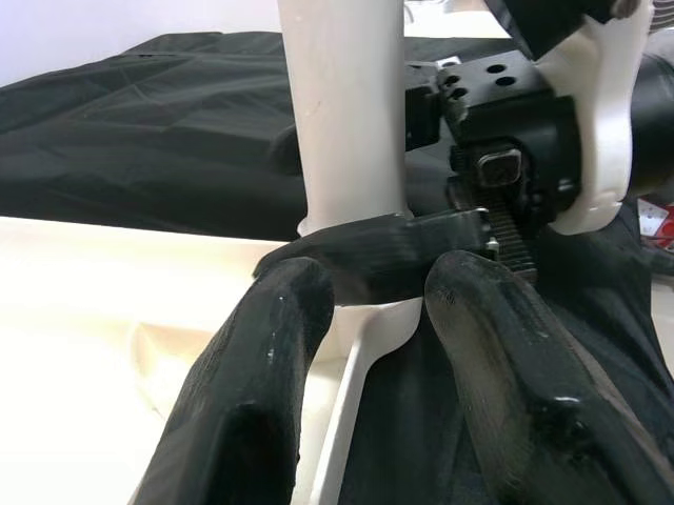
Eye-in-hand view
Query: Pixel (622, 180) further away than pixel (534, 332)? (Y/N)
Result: Y
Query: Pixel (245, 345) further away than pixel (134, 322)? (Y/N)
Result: N
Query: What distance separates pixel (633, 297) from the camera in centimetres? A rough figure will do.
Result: 18 cm
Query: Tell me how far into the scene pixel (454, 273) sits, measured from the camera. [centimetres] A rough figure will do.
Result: 8 cm
